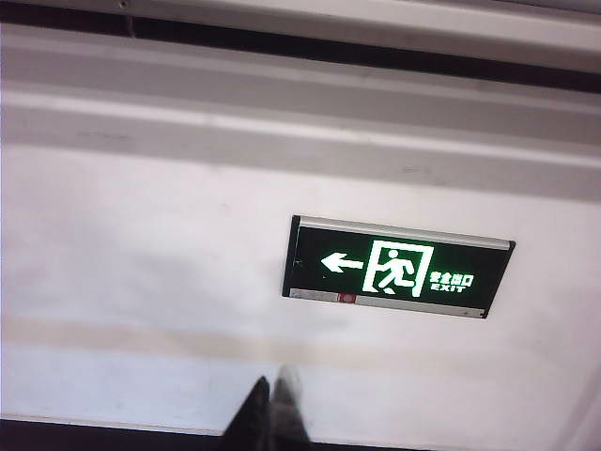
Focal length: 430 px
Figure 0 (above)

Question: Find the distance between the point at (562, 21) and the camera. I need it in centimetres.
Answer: roughly 25.6cm

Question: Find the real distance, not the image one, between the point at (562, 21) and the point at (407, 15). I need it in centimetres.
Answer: roughly 9.4cm

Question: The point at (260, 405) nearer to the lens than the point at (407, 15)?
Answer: yep

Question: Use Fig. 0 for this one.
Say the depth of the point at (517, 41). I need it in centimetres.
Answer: roughly 26.1cm

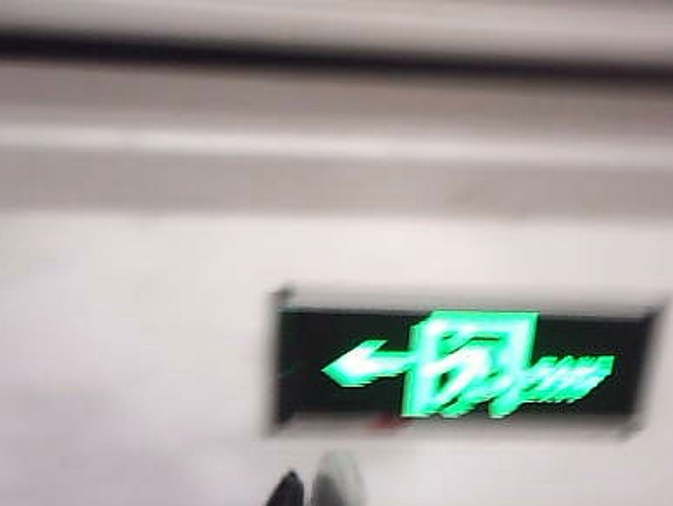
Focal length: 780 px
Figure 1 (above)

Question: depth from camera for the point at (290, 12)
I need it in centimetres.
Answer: roughly 29.6cm

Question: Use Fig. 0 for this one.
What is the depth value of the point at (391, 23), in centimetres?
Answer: roughly 25.4cm

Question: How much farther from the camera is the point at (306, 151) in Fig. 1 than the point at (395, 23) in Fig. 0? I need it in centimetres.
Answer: 12.3cm

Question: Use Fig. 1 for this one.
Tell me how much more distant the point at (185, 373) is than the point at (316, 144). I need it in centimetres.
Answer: roughly 6.5cm

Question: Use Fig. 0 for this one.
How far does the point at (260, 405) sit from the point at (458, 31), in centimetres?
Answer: roughly 24.9cm

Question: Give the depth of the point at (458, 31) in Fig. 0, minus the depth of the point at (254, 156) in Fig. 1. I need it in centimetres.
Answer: -12.0cm

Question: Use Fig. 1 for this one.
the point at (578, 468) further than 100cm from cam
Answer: nope

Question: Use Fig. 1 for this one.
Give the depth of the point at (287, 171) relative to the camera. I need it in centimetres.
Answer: roughly 38.3cm

